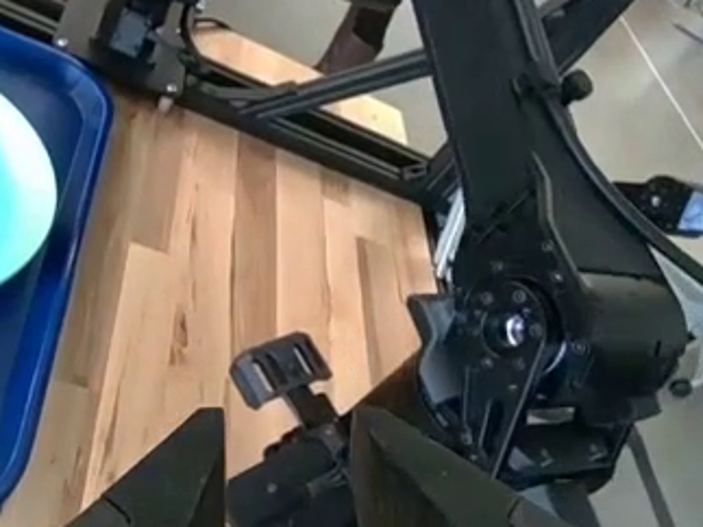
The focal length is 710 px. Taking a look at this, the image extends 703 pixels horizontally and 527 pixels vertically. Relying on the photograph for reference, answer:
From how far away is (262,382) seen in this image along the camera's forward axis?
0.399m

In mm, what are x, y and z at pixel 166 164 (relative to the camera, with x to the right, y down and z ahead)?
(-171, -92, 641)

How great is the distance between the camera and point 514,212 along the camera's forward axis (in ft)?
0.944

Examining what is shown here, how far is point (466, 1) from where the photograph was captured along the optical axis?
32.7 cm

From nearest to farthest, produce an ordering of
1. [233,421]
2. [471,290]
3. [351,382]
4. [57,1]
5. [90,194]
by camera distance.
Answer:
[471,290] < [233,421] < [90,194] < [351,382] < [57,1]

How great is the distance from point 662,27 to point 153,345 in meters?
5.956

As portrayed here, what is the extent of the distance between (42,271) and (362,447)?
17.33 inches

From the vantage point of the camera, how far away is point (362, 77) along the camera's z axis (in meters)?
0.718

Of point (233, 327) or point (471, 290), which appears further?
point (233, 327)

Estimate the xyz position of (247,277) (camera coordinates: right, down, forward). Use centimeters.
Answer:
(-9.1, 1.2, 60.3)

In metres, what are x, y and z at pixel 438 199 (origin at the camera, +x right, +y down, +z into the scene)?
(0.094, -0.071, 0.831)

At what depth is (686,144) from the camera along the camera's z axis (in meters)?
4.591

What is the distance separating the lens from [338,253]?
0.699 m

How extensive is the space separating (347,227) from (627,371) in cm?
47.7

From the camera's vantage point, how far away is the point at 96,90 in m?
0.612

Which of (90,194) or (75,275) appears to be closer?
(75,275)

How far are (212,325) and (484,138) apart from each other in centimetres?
30.3

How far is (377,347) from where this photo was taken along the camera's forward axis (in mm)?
642

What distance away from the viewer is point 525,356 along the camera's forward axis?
0.263 metres

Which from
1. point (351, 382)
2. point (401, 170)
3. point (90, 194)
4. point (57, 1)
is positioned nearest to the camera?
point (90, 194)

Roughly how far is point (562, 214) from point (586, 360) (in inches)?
2.21

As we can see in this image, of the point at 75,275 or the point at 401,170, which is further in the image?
the point at 401,170

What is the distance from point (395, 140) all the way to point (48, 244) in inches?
18.29
